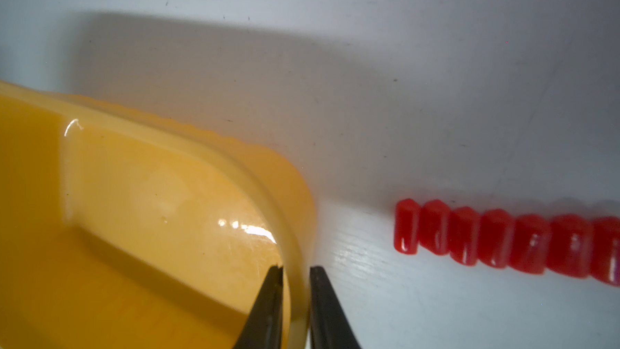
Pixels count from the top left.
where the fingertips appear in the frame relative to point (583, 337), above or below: above
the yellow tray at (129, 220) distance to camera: 185 mm
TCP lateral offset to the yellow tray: left: 129 mm
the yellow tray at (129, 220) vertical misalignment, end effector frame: down: 44 mm
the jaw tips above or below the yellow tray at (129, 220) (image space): below
